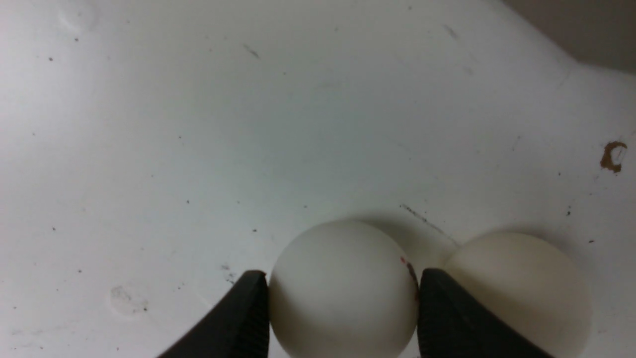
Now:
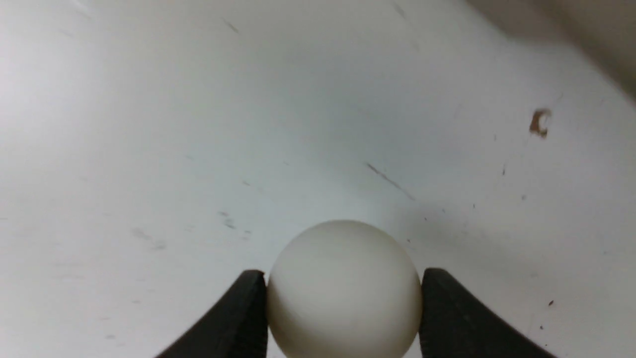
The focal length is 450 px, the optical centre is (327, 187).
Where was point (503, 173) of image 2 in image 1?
[565, 215]
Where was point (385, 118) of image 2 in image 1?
[427, 151]
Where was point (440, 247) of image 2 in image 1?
hidden
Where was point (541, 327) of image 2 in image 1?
out of view
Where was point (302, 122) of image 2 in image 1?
[328, 156]
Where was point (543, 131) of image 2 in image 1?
[616, 167]
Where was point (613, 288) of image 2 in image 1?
out of view
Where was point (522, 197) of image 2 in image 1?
[587, 243]
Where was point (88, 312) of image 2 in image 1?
out of view
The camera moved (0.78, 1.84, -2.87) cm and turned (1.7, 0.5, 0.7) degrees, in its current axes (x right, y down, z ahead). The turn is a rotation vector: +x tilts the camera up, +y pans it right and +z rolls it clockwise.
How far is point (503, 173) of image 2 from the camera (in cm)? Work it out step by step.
Match in image 1: (565, 215)
Lens distortion: small
Corrected for the turn = (565, 215) rotated by (-1.7, -0.5, -0.7) degrees = (561, 225)
Shift in x = 561 − 503 = 58 px
Pixels from centre = 561 − 327 = 234 px
Depth = (focal length × move right − pixels from centre × move ahead) / shift = (450 × 0.78 − 234 × (-2.87)) / 58 = (351 − (-671.58)) / 58 = 1022.58 / 58 = 17.6 cm
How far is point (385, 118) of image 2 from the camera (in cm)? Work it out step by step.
Match in image 1: (427, 151)
Lens distortion: small
Corrected for the turn = (427, 151) rotated by (-1.7, -0.5, -0.7) degrees = (422, 163)
Shift in y = 163 − 118 = 45 px
Pixels from centre = 163 − 187 = -24 px
Depth = (focal length × move down − pixels from centre × move ahead) / shift = (450 × 1.84 − (-24) × (-2.87)) / 45 = (828 − 68.88) / 45 = 759.12 / 45 = 16.9 cm
